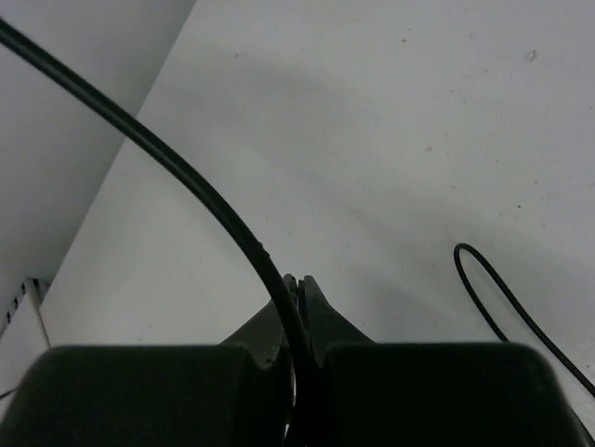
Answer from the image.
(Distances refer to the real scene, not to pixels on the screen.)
- the spot at pixel (370, 232) distance from the spot at pixel (16, 128): 55 cm
- distance the spot at pixel (152, 261) to the spot at pixel (175, 342): 11 cm
- the spot at pixel (16, 128) z distance from camera: 53 cm
- the spot at pixel (175, 342) depth estimate: 36 cm
- viewer distance to the spot at pixel (449, 174): 24 cm
- direct distance the spot at pixel (576, 354)–the spot at pixel (449, 174): 12 cm
- the spot at pixel (61, 105)-the spot at pixel (152, 261) closer to camera: The spot at pixel (152, 261)
- the spot at pixel (370, 232) z distance from camera: 27 cm
